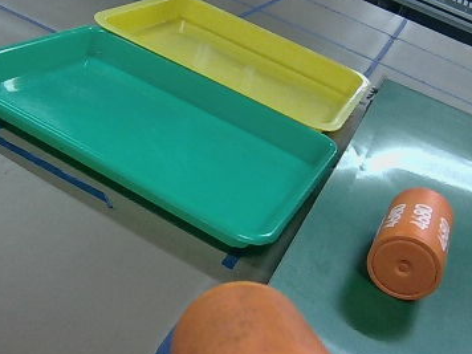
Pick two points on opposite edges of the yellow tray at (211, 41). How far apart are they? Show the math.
Physical size ~ 33.4 cm
Edge pixels: (132, 4), (353, 109)
Apparent size = sqrt((353 - 132)**2 + (109 - 4)**2) = 245 px
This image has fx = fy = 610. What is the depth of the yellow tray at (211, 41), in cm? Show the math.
Depth = focal length * physical size / apparent size = 610 * 33.4 / 245 = 83.2 cm
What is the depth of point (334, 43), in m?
1.119
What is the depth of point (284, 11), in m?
1.211
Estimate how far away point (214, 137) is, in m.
0.639
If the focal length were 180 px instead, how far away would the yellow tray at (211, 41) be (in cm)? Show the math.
Depth = focal length * physical size / apparent size = 180 * 33.4 / 245 = 24.5 cm
